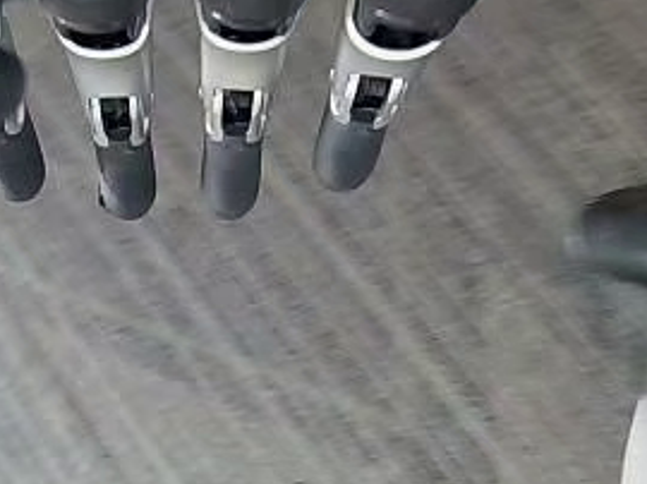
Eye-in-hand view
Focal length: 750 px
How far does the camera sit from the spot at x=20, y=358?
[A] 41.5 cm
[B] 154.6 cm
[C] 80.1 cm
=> [C] 80.1 cm
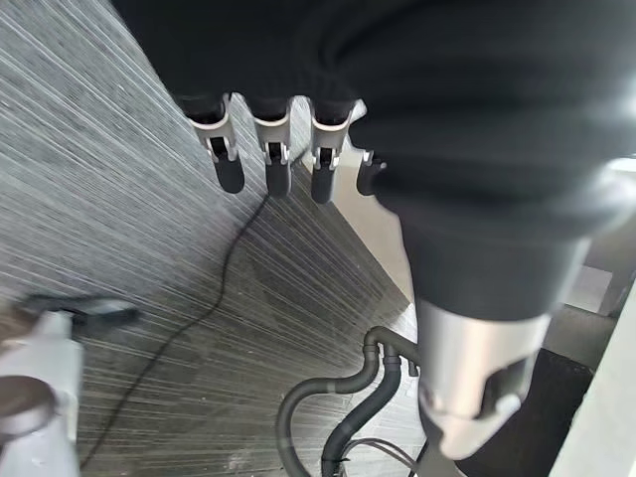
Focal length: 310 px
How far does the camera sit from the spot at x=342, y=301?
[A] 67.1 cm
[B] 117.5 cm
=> [B] 117.5 cm
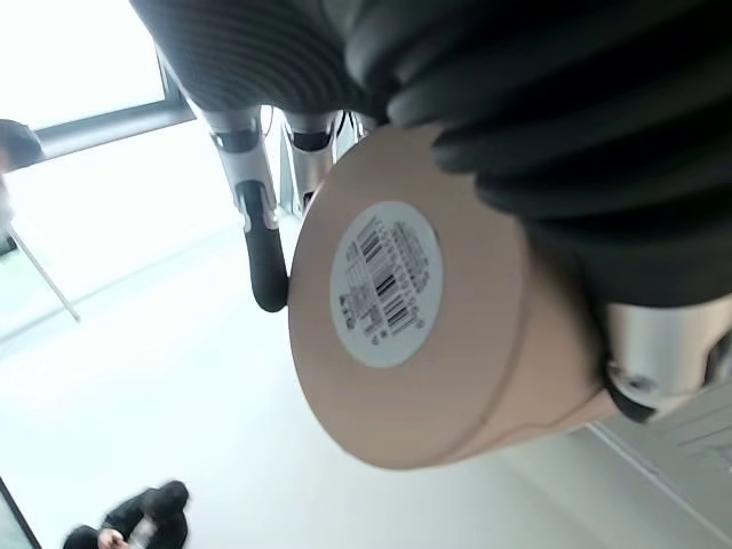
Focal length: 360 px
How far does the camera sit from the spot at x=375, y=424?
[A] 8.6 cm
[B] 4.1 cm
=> [A] 8.6 cm
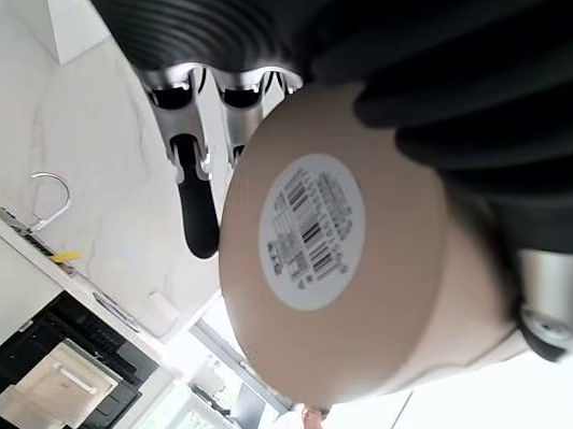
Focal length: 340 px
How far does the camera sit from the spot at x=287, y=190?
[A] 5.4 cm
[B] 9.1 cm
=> [B] 9.1 cm
